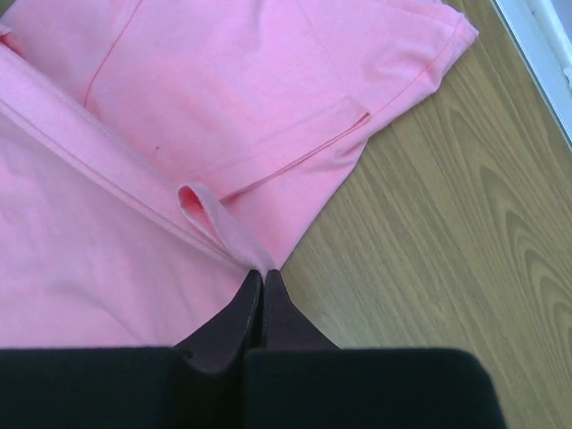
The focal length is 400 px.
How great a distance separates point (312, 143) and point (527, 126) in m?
0.157

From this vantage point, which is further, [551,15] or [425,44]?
[551,15]

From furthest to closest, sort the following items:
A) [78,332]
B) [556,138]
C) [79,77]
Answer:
[556,138] → [79,77] → [78,332]

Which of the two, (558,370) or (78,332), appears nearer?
(78,332)

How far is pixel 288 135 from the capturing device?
26.2 centimetres

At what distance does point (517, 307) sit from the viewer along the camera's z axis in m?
0.271

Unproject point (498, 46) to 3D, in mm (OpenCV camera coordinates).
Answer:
(152, -120, 290)

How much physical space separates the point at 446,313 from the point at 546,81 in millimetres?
184

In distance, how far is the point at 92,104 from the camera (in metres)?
0.252

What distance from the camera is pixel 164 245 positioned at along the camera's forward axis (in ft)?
0.812

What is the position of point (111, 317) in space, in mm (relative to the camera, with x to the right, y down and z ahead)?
(-107, 63, 240)

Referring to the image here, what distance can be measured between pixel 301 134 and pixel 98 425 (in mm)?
244

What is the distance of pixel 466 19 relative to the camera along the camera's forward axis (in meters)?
0.264

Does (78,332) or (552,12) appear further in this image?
(552,12)

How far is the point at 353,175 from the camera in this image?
0.272m

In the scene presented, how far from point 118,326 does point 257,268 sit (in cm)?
13.0

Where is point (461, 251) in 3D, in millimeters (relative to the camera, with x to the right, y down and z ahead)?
(119, 25, 272)

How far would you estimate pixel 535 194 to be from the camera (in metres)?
0.281

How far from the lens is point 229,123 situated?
25.9 cm

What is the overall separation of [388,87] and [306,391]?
26.6 centimetres

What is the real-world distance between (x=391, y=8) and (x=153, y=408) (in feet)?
1.005

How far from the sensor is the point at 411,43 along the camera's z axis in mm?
270

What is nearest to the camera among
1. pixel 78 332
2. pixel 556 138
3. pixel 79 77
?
pixel 78 332
